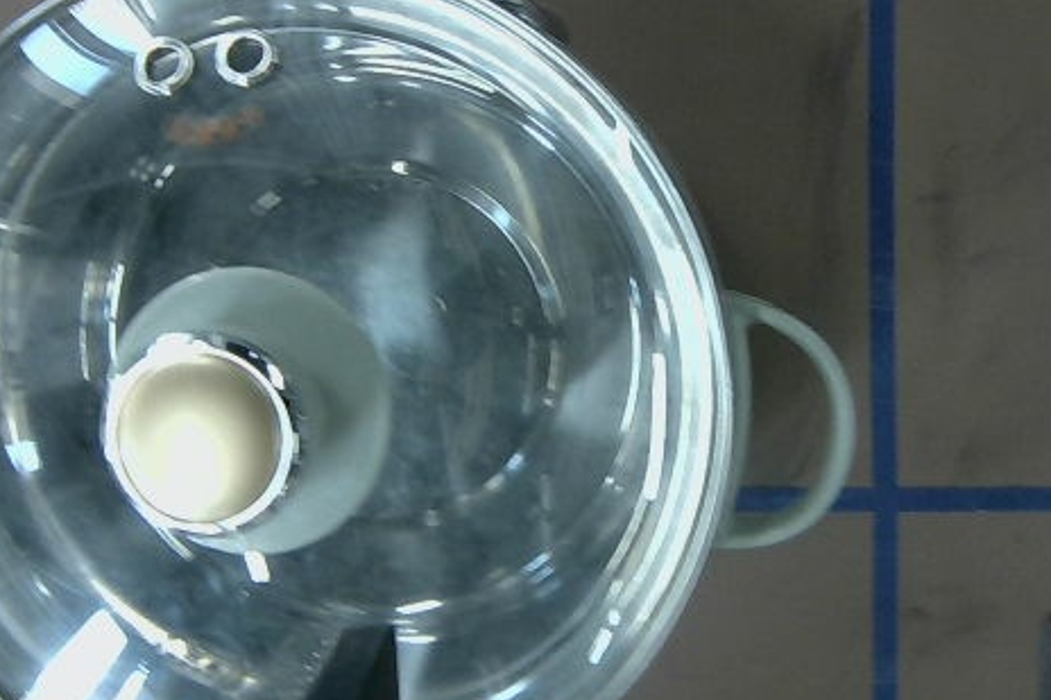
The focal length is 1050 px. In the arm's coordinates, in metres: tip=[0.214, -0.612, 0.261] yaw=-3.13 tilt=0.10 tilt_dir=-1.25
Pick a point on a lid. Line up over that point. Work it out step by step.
Lid: pixel (241, 393)
Going straight down, the gripper lands at: (695, 477)
Gap right in the image: about -0.104 m
Gap up in the image: about 0.030 m
Image right, in the arm's axes = (cos(yaw), sin(yaw)) = (cos(-3.13), sin(-3.13)) = (-1.000, -0.012)
Image up, in the arm's axes = (-sin(yaw), cos(yaw)) = (0.012, -1.000)
Move = gap right * image right + gap up * image up = -0.104 * (-1.000, -0.012) + 0.030 * (0.012, -1.000) = (0.104, -0.029) m
Target = tip + move = (0.214, -0.612) + (0.104, -0.029) = (0.318, -0.641) m
Distance to move = sqrt(0.104^2 + (-0.029)^2) = 0.108 m
Already lined up (within 0.02 m)? 0.108 >= 0.02, so no
